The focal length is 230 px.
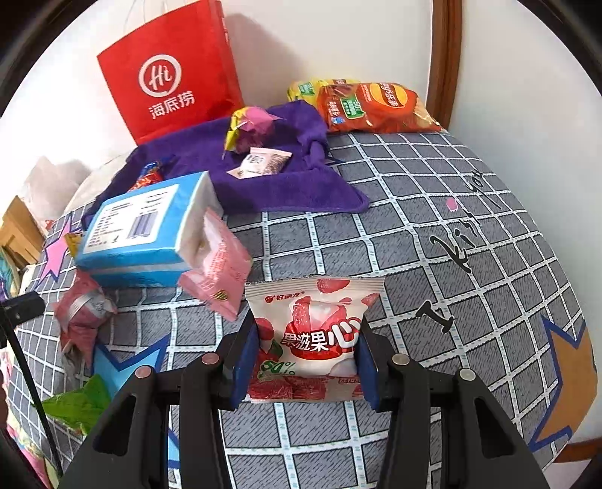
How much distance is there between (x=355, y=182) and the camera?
23.8 cm

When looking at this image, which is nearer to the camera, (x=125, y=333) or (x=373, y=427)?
(x=373, y=427)

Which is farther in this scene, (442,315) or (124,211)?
(124,211)

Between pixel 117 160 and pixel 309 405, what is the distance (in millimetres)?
650

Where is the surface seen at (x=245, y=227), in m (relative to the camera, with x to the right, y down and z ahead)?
(-0.058, -0.028, 0.217)

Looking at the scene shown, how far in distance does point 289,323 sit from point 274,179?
146 millimetres

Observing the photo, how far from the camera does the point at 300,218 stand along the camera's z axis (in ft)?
0.71

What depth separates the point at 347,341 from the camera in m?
0.09

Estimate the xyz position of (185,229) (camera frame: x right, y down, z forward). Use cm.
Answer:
(-8.5, -1.9, 14.8)

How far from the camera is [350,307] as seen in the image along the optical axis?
95mm

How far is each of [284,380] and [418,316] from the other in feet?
0.35

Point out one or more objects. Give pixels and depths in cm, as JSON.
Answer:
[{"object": "white strawberry snack packet", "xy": [312, 331], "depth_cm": 9.4}, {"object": "small pink packet", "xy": [260, 162], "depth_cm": 24.4}]

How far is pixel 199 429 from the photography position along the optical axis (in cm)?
4.3

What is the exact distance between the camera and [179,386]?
63mm

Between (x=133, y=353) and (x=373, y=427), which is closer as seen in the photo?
(x=373, y=427)

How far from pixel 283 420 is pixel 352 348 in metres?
0.07

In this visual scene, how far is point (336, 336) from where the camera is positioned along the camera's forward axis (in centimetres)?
9.3

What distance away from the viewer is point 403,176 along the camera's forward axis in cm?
23.9
